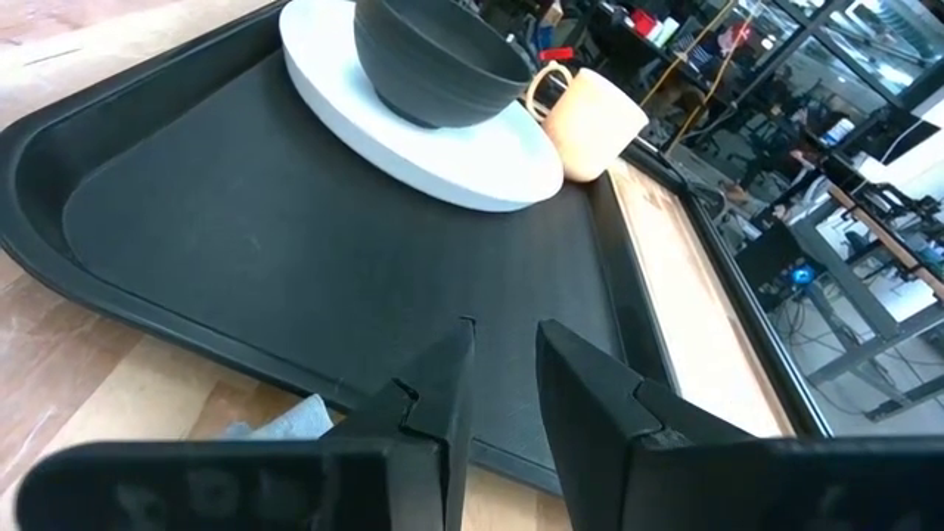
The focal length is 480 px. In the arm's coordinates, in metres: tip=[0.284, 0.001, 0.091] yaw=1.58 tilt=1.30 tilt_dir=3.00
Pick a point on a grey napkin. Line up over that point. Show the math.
Grey napkin: at (280, 422)
Spot straight below the gripper: (346, 527)
Offset right in the image ≈ -0.035 m
Offset up in the image ≈ 0.018 m
Image right, in the arm's axes = (cos(yaw), sin(yaw)) = (cos(1.58), sin(1.58)) = (-0.009, 1.000)
Image up, in the arm's axes = (-sin(yaw), cos(yaw)) = (-1.000, -0.009)
Move = offset right * image right + offset up * image up = -0.035 * (-0.009, 1.000) + 0.018 * (-1.000, -0.009) = (-0.018, -0.035) m
Goal = tip + move = (0.284, 0.001) + (-0.018, -0.035) = (0.266, -0.034) m
Length of the move = sqrt((-0.018)^2 + (-0.035)^2) = 0.039 m
Lined up to begin with (within 0.02 m)? 0.039 >= 0.02, so no
